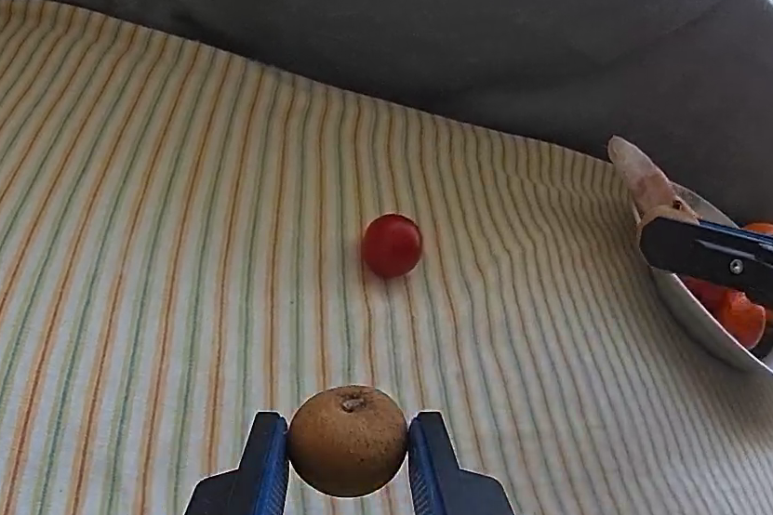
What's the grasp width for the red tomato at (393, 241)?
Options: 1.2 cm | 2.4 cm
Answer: 2.4 cm
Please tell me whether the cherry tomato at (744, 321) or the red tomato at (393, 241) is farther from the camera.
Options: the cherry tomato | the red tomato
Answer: the cherry tomato
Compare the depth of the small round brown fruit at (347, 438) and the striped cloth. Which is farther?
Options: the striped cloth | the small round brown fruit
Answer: the striped cloth
